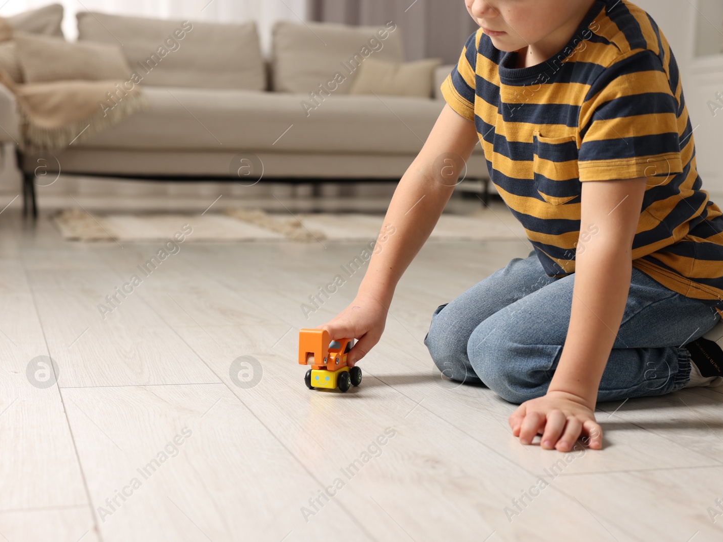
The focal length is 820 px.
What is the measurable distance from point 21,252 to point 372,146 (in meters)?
1.48

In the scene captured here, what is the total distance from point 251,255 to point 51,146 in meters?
1.05

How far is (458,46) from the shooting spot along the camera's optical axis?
14.4 ft

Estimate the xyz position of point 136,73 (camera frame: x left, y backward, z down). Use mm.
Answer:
(932, -3360, -816)

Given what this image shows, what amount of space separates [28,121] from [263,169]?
2.66 feet

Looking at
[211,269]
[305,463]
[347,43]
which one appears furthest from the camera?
[347,43]

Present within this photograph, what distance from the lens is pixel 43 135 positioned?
2597 millimetres

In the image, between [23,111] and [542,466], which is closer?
[542,466]

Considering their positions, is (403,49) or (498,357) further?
(403,49)

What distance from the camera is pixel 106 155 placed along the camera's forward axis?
2771mm

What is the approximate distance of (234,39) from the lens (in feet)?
11.6

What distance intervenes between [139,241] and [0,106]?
0.58 meters

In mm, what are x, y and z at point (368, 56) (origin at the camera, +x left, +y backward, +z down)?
(-29, -3649, -959)

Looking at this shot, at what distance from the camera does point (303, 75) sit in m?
3.56

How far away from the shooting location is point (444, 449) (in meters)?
0.69

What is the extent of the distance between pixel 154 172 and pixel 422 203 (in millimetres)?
2134

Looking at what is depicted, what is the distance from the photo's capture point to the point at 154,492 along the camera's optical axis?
0.58m

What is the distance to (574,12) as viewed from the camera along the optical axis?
0.74 meters

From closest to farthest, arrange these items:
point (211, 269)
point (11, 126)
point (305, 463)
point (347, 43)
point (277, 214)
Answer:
point (305, 463) → point (211, 269) → point (11, 126) → point (277, 214) → point (347, 43)

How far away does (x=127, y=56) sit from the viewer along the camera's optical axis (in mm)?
3359

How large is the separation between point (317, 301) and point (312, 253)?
0.65 m

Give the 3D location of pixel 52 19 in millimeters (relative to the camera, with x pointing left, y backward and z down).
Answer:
(1243, -3255, -1012)

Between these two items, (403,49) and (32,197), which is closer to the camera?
(32,197)
